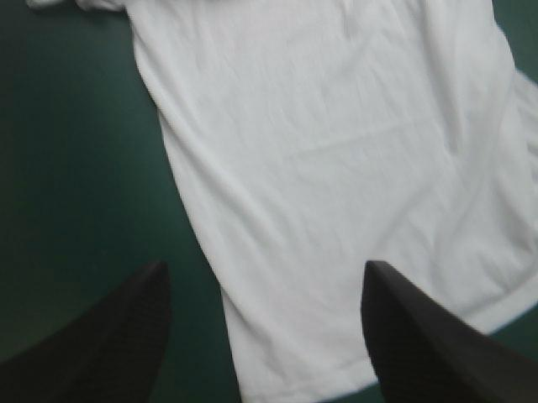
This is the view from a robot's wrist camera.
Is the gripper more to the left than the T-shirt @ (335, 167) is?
yep
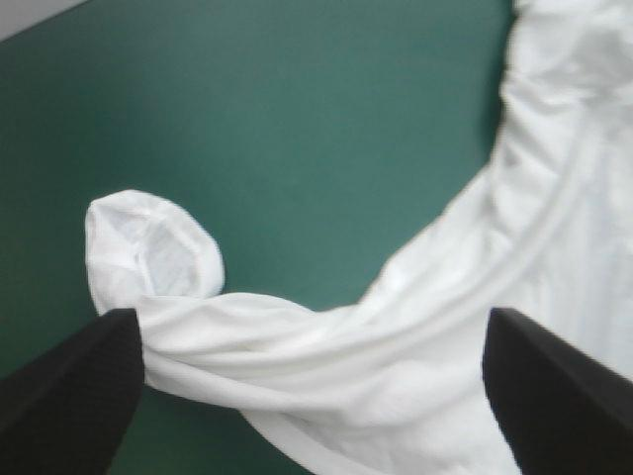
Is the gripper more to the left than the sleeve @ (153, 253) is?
nope
